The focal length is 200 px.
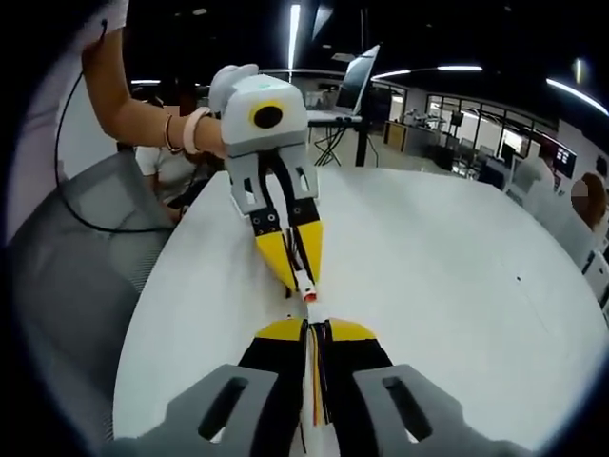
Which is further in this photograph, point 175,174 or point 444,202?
point 175,174

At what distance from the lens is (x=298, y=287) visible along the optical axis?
0.494 feet

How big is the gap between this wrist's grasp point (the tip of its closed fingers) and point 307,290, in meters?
0.027

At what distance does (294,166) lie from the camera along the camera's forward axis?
0.177m

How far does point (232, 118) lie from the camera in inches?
5.18

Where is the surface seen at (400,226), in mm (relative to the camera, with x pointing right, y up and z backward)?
(154, 10, -326)

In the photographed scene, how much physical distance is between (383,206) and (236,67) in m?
0.346

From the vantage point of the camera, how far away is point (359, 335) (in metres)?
0.087

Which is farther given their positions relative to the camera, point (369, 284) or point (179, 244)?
point (179, 244)

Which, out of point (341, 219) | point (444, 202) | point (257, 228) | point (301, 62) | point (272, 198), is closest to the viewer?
point (257, 228)

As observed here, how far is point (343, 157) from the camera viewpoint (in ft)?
9.797

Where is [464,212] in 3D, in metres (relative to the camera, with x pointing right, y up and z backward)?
(0.382, 0.048, -0.392)

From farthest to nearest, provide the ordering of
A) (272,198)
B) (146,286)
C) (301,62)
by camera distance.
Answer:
(301,62), (272,198), (146,286)

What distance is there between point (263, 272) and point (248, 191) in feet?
0.346

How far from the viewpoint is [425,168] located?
3.396 metres

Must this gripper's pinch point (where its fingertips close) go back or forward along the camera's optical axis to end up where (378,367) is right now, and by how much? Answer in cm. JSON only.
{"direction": "back", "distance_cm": 6.7}

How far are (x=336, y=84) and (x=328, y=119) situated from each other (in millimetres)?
5854

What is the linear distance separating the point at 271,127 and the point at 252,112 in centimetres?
2.1

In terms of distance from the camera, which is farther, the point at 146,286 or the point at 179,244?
the point at 179,244

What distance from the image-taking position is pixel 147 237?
23.5 centimetres

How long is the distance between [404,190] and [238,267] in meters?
0.419

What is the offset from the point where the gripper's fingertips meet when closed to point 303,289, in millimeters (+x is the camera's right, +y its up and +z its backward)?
(-18, 12, -19)

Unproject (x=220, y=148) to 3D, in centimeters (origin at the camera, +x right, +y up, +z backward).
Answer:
(-10.3, 9.5, -19.6)

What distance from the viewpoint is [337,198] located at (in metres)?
0.396

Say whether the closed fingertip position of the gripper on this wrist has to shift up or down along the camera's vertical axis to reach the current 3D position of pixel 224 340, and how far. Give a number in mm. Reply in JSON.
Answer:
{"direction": "down", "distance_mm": 46}

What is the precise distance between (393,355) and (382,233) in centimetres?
19.5

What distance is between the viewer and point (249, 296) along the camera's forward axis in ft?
0.659
